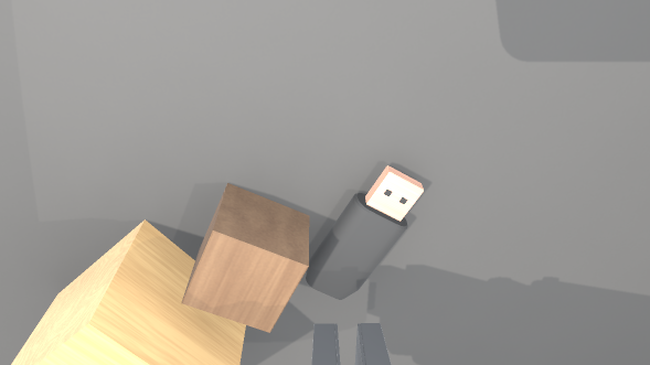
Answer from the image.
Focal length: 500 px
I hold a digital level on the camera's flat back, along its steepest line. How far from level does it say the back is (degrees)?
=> 27°.
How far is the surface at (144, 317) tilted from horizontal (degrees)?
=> 90°.
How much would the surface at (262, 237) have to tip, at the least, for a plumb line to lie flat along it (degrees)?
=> 0°.
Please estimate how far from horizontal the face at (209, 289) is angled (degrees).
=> 0°.
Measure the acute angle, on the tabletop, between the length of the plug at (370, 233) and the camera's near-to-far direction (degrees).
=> 33°.
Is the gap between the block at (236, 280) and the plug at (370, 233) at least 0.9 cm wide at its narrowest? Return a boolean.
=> False
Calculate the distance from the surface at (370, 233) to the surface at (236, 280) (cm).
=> 4.1 cm.
